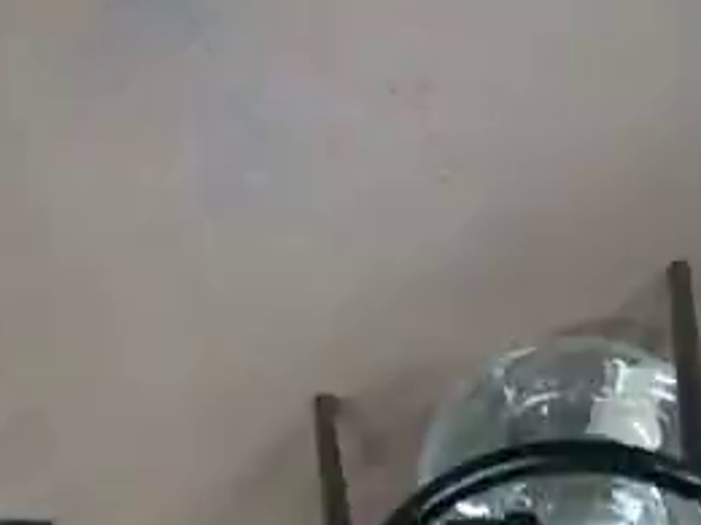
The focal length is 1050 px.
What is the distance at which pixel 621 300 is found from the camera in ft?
0.941

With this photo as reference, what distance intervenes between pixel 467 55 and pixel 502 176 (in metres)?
0.035

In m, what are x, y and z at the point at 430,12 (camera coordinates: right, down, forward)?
(0.022, -0.070, 0.287)

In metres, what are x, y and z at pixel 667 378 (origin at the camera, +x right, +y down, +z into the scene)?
(0.082, 0.030, 0.274)

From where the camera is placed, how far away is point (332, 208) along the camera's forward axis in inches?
11.66

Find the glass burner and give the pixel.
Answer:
(521, 402)

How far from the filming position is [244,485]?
0.307 meters

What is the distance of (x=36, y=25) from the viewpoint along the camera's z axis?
0.997 ft

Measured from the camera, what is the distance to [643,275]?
28.5 centimetres

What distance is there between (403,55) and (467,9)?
0.071 feet

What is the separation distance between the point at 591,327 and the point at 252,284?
3.78 inches

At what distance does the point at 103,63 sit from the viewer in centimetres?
30.2

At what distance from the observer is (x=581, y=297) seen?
0.288 meters

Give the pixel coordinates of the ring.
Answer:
(492, 472)

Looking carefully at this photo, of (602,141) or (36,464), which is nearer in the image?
(602,141)

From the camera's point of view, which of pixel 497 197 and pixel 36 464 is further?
pixel 36 464

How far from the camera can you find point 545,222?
0.944 ft

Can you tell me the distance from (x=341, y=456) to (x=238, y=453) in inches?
1.19

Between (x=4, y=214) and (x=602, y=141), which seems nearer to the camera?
(x=602, y=141)
